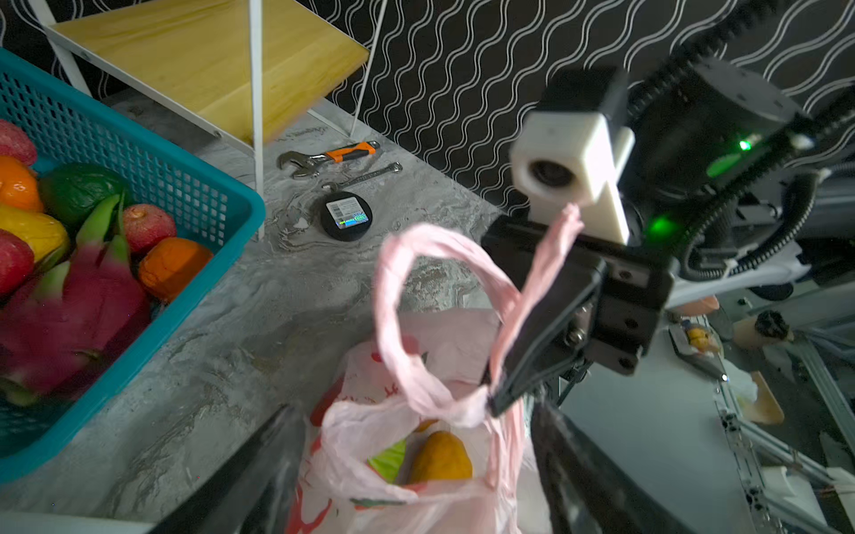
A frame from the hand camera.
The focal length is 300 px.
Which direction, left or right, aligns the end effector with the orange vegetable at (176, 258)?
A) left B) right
A)
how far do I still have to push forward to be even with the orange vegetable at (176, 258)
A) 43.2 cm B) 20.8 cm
B)
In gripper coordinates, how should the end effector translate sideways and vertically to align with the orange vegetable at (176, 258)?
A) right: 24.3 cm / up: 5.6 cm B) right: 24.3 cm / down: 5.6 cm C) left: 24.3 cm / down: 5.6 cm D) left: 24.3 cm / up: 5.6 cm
C)
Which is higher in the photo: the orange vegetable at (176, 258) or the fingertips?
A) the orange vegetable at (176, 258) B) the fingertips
A)
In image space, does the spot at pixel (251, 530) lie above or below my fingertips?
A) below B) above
A)
